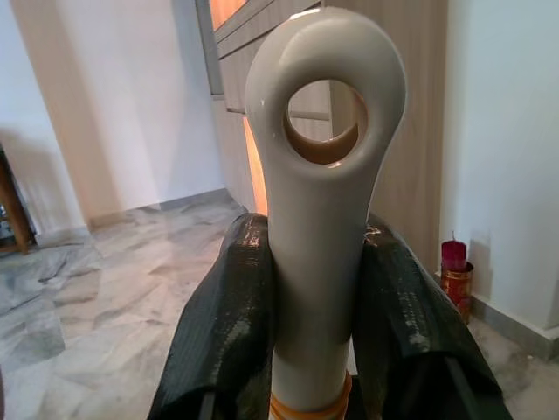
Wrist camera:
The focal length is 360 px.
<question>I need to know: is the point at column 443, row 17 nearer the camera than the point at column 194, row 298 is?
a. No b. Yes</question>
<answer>a. No</answer>
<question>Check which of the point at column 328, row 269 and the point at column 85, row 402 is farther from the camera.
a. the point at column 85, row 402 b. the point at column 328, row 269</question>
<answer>a. the point at column 85, row 402</answer>
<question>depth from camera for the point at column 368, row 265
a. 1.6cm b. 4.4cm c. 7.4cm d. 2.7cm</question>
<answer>c. 7.4cm</answer>
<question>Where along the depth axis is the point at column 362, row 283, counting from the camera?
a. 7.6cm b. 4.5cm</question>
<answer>a. 7.6cm</answer>
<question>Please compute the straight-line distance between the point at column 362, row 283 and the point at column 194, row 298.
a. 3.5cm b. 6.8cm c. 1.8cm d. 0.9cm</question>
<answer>a. 3.5cm</answer>
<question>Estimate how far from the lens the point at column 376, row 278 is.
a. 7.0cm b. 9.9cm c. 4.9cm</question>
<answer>a. 7.0cm</answer>
